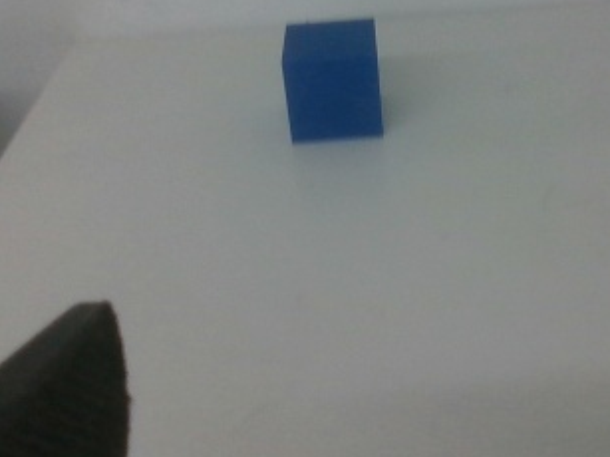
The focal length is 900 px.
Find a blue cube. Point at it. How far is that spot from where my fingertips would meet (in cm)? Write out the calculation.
Where the fingertips would meet: at (406, 362), depth ≈ 11.9 cm
Blue cube: at (336, 80), depth ≈ 47.4 cm
Ahead = object depth - fingertip depth = 47.4 - 11.9 = 35.5 cm
Right of the fingertips ≈ -2.5 cm
Down from the fingertips ≈ -5.6 cm
Straight-line distance = sqrt(ahead^2 + right^2 + down^2) = sqrt(35.5^2 + (-2.5)^2 + (-5.6)^2) = 36.0 cm
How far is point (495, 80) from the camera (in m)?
0.546
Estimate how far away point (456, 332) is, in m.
0.359
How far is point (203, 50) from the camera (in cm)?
62.0
